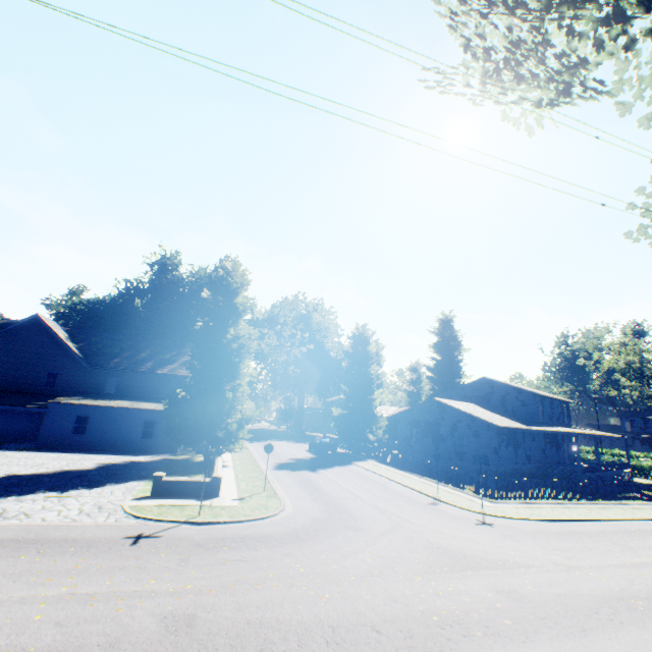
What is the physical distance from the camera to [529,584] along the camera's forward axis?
8.98m

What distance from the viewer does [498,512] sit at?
16031 millimetres

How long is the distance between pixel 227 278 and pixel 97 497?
1753 cm

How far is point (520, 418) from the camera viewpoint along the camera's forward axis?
35812 millimetres

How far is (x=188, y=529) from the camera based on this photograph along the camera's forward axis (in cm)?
1098

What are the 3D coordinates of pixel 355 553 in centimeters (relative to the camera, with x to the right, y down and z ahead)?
(89, 701, 1003)

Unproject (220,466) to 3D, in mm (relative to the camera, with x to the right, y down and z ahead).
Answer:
(-6019, 7996, 18609)

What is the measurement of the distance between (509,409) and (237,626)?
3811 centimetres

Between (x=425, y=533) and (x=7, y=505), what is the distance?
1522 centimetres

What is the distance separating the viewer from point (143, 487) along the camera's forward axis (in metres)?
15.8

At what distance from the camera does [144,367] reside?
1314 inches

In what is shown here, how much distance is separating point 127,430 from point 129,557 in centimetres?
2198

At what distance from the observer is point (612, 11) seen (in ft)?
16.0

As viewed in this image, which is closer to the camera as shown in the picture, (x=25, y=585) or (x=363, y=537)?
(x=25, y=585)

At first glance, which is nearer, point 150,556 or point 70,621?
point 70,621

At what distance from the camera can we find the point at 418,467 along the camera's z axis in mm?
26328

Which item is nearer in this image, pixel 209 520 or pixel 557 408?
pixel 209 520

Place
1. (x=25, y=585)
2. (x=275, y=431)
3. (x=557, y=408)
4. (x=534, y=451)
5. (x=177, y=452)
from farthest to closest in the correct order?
(x=275, y=431) → (x=557, y=408) → (x=534, y=451) → (x=177, y=452) → (x=25, y=585)

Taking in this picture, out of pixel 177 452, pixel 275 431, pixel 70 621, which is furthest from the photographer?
pixel 275 431

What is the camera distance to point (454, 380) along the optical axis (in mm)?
57719

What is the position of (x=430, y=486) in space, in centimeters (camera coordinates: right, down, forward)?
(688, 1057, 2147)

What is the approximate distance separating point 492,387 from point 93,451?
40.3 meters

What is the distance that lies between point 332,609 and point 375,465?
78.1 ft
